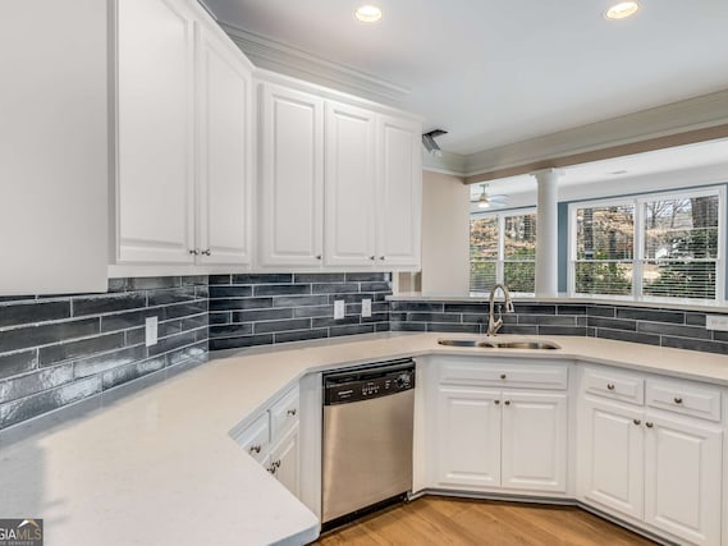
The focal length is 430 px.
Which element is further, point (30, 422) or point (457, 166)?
point (457, 166)

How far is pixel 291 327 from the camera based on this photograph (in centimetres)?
267

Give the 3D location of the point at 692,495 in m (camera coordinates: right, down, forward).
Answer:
(1.50, 1.02, 1.95)

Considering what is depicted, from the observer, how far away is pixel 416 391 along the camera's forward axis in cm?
249

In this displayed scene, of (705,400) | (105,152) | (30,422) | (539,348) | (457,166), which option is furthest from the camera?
(457,166)

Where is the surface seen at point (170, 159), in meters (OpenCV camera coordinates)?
(-0.64, -0.38, 1.46)

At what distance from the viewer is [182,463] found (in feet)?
3.39

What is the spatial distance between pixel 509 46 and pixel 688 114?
1870 mm

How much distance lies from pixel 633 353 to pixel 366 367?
1.47 meters

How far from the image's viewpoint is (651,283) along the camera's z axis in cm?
647

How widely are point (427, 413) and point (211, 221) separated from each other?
1.62 metres

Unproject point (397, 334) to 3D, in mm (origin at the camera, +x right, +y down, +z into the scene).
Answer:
(233, 427, 3006)

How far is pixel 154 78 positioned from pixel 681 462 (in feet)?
8.78

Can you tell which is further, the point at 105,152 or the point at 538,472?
the point at 538,472

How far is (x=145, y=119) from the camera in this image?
132 cm

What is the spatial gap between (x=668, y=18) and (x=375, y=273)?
7.27 feet

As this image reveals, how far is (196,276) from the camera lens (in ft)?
7.32

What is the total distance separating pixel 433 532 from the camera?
7.31 ft

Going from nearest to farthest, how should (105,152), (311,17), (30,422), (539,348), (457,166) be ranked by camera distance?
(105,152)
(30,422)
(311,17)
(539,348)
(457,166)

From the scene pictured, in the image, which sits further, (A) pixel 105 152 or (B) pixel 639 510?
(B) pixel 639 510

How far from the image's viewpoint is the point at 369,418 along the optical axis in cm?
227

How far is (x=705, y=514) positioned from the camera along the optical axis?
1.92 meters

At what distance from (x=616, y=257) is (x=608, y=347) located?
506cm
